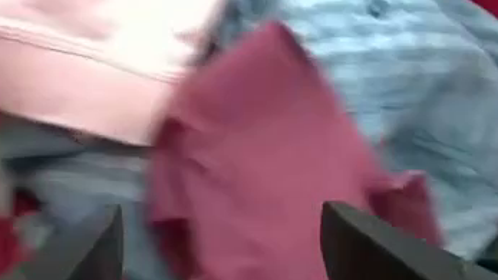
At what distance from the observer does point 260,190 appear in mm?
220

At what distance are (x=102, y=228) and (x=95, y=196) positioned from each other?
183 millimetres

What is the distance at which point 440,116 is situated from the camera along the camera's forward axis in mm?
323

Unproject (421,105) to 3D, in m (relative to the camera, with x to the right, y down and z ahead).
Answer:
(0.103, -0.021, 0.307)

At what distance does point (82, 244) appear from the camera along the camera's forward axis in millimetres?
77

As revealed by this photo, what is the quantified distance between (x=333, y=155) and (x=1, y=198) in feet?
0.610

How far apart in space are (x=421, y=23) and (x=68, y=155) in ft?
0.727

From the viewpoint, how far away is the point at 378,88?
0.278m

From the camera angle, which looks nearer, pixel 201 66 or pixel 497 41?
pixel 201 66

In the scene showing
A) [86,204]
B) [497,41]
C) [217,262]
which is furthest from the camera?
[497,41]

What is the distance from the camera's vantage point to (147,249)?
247 mm

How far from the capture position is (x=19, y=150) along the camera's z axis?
253 mm

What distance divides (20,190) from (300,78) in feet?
0.588

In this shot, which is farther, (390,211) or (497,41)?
(497,41)

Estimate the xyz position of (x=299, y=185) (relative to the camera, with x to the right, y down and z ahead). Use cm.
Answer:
(2.2, 2.1, 22.2)

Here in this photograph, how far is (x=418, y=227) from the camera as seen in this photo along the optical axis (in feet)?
0.813

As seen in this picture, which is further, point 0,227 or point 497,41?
point 497,41

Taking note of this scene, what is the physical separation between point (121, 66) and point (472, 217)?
242 millimetres

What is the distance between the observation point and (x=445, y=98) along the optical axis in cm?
31.9

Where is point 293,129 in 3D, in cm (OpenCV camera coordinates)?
(2.0, -0.5, 22.8)

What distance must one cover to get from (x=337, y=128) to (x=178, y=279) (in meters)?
0.111

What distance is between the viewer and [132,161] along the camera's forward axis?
259 millimetres

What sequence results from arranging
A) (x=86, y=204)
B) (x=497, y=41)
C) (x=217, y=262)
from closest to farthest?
(x=217, y=262) < (x=86, y=204) < (x=497, y=41)
